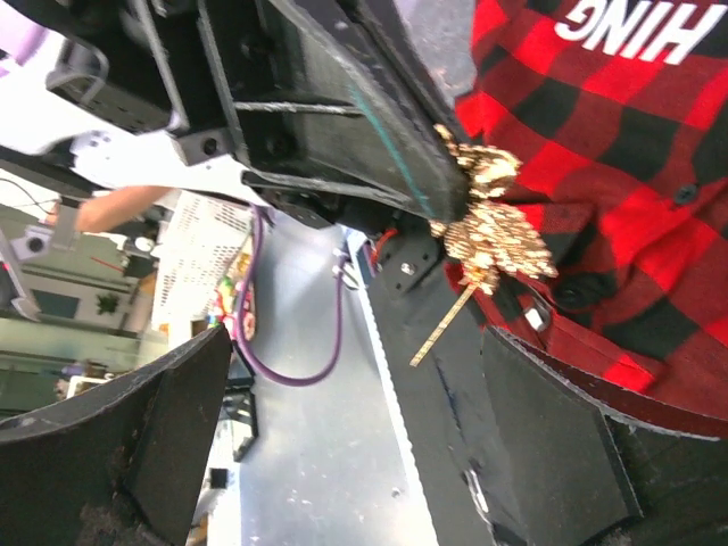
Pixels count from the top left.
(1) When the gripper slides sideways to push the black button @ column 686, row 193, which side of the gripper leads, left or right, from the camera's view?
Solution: right
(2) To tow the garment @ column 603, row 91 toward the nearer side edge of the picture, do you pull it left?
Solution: no
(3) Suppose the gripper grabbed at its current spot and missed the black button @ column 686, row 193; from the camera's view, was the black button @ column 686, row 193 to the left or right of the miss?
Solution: right
